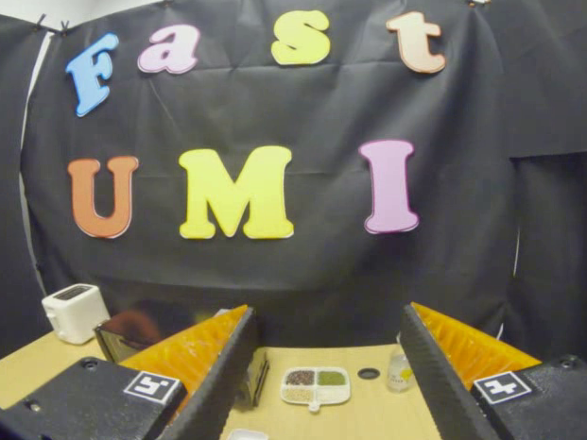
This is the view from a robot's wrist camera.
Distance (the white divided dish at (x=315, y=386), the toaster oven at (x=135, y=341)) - 42 centimeters
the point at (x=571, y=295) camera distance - 53 centimeters
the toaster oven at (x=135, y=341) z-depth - 52 centimeters
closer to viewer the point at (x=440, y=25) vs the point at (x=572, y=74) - the point at (x=572, y=74)
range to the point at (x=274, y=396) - 60 centimeters
